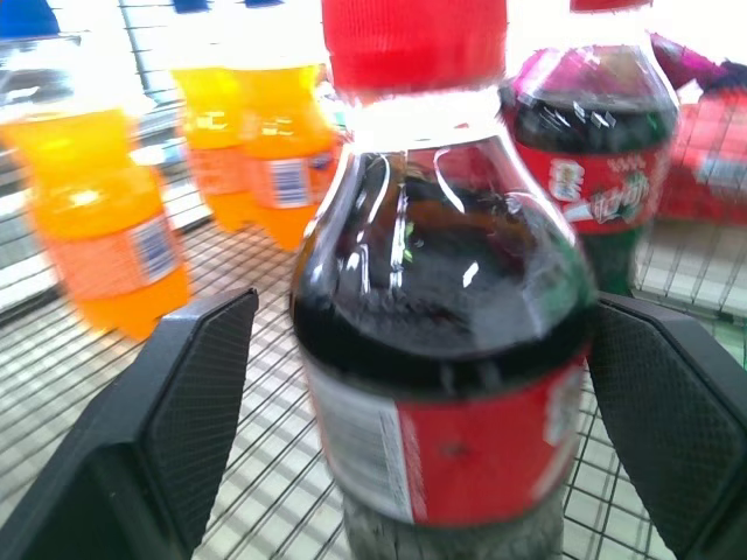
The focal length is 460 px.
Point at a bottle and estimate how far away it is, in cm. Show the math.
Position in the image: (97, 212)
Edge pixels: (30, 187), (132, 145)
Size in the image = √((132 - 30)² + (187 - 145)²) = 110 px
Real size ≈ 4.9 cm
Depth = focal length × real size / size in the image = 460 × 4.9 / 110 = 20.5 cm
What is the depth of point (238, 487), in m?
0.177
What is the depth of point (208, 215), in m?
0.380
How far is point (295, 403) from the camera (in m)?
0.212
